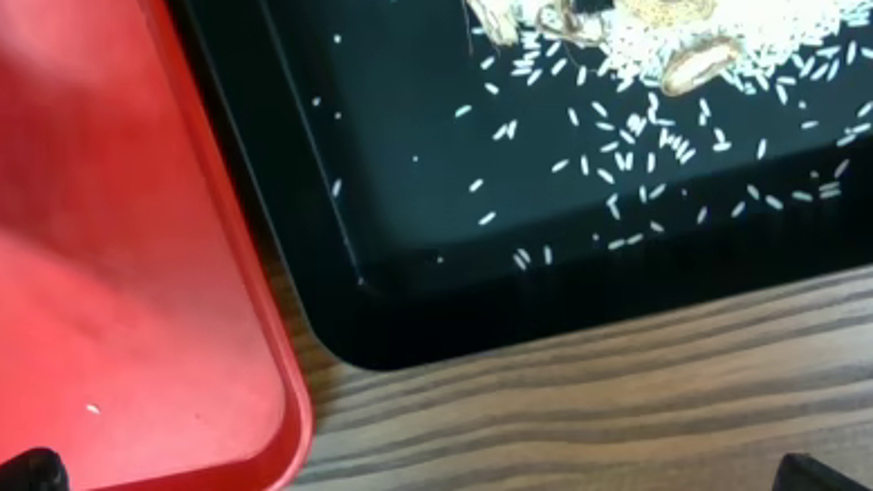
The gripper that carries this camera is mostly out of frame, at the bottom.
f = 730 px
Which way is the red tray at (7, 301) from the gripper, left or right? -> left
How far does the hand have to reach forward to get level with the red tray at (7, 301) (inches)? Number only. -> 7.4
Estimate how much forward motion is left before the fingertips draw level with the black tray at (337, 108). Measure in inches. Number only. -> 7.1
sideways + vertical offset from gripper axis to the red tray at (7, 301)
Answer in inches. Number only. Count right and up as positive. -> (-6.8, -3.4)
